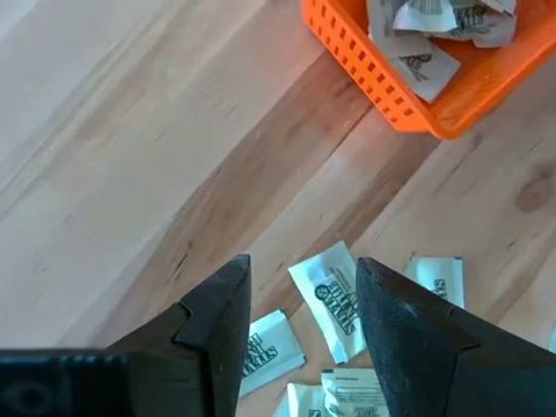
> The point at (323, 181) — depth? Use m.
0.22
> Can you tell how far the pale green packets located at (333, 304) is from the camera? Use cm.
21
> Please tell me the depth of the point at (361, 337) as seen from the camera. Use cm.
21
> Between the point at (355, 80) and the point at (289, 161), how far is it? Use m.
0.06
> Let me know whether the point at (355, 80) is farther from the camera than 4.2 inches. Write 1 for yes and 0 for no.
1
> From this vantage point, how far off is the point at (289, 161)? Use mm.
217
